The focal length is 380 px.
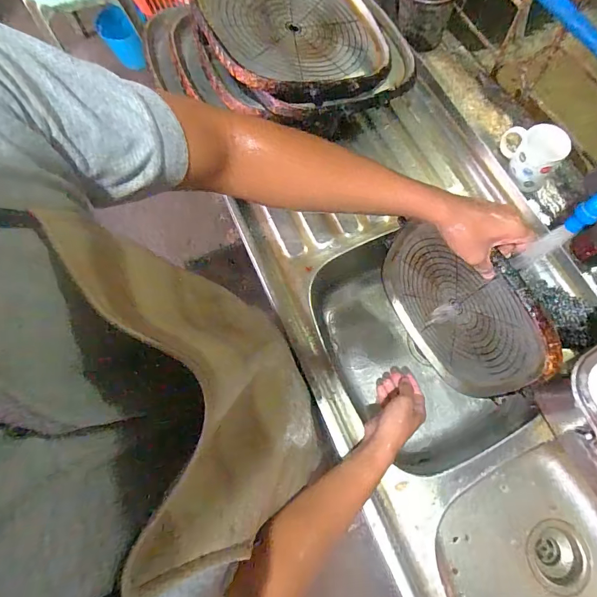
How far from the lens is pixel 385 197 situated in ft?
1.319

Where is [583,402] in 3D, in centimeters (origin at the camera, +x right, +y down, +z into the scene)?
(32.5, 11.7, 39.0)

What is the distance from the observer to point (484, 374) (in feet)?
1.912

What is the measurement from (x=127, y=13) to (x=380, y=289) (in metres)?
1.532

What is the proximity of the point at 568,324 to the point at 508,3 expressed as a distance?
0.668 meters

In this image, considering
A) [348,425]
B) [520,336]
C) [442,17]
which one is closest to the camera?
[520,336]

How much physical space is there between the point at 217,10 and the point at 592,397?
2.525ft

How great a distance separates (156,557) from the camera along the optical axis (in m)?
0.207

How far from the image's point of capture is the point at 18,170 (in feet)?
0.737

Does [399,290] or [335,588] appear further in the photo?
[335,588]

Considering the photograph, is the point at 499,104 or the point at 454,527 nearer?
the point at 454,527

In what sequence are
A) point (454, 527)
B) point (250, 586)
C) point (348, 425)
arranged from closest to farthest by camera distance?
point (250, 586) → point (348, 425) → point (454, 527)

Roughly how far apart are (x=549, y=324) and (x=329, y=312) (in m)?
0.410

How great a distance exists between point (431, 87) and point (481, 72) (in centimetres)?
14.6

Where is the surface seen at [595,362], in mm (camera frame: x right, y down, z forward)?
(342, 73, 392)

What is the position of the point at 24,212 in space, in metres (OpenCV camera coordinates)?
(-0.142, -0.046, 0.220)

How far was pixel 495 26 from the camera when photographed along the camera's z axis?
30.08 inches

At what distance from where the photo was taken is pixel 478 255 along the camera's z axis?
42.7 cm

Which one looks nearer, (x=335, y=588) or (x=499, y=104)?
(x=499, y=104)

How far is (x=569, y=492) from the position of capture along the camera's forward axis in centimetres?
62.8

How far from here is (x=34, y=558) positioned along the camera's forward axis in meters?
0.167

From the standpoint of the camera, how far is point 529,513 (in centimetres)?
63.5

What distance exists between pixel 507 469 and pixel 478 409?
0.375 ft
